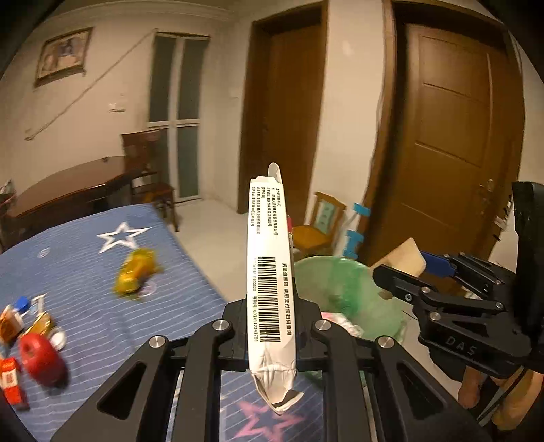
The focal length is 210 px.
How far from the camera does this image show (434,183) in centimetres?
98.9

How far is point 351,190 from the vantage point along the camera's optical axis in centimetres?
122.9

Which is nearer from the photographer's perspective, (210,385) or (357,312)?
(210,385)

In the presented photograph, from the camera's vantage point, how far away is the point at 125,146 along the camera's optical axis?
1.471 meters

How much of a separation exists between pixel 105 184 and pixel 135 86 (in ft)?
4.599

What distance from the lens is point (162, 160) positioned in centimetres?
196.8

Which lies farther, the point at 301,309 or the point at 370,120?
the point at 370,120

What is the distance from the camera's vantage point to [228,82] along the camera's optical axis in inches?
68.47

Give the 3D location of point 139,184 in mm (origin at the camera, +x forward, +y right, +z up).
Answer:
(1785, -1340, 477)

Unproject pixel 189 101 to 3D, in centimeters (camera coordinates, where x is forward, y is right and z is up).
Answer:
(184.0, -90.5, 143.2)

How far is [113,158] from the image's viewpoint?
1.313 metres

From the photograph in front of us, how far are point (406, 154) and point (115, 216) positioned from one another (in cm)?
150.5

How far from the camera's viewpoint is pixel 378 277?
0.473 feet

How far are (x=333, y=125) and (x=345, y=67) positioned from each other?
1.406 feet

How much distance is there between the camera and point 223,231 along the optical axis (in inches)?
74.02

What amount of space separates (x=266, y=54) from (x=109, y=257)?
7.027 feet

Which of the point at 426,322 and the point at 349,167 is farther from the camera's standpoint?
the point at 349,167

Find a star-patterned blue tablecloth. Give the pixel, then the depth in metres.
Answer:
(101, 272), 0.304 metres
